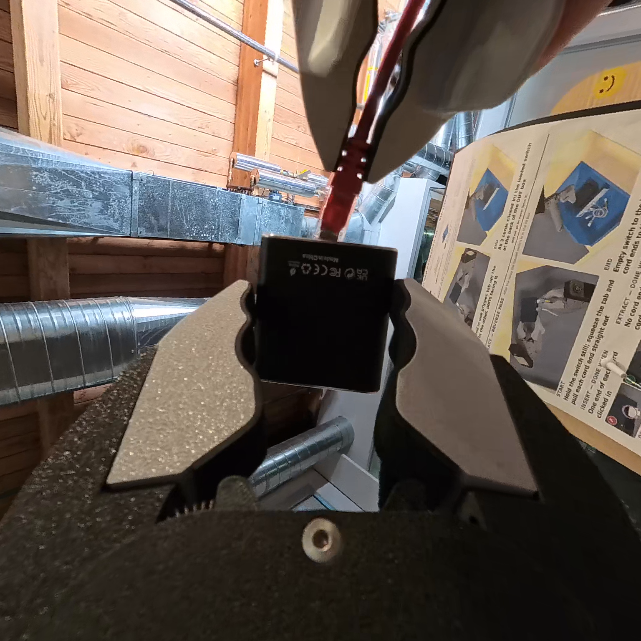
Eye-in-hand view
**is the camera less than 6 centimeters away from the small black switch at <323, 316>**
nope

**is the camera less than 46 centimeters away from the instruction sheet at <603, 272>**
yep

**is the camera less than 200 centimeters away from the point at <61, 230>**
yep

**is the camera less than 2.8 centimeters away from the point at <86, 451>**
nope

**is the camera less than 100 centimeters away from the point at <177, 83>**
nope

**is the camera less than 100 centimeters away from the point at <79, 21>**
nope

